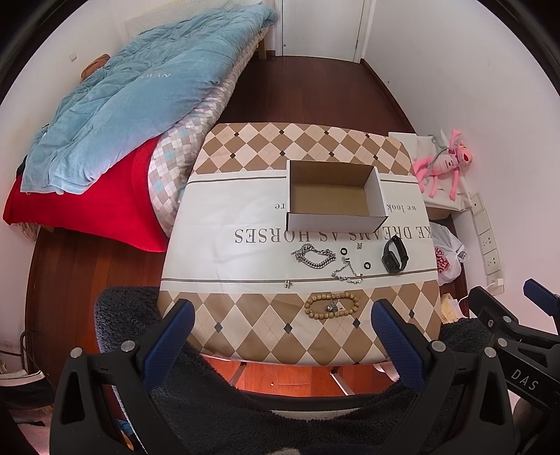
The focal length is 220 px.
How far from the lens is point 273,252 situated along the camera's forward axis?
0.40 meters

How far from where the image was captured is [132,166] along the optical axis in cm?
42.2

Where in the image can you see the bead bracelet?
[331,305]

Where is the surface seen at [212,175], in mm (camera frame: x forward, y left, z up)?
(469, 160, 146)

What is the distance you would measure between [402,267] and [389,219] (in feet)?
0.38

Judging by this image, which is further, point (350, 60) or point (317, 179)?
point (350, 60)

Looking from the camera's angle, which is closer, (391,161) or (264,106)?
(391,161)

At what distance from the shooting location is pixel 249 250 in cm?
39.7

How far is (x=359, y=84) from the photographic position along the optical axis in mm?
1459

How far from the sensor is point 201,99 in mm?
558

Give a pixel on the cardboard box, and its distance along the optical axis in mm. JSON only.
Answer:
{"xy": [334, 194], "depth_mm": 443}

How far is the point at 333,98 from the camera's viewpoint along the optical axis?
1.33m

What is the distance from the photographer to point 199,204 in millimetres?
437

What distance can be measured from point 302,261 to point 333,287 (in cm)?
7.3

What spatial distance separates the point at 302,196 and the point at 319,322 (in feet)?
0.83

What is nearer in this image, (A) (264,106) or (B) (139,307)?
(B) (139,307)

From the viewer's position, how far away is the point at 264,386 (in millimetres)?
653

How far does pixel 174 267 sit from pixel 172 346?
34.4 centimetres

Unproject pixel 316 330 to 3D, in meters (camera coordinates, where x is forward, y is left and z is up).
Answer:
(0.340, -0.060, -0.157)
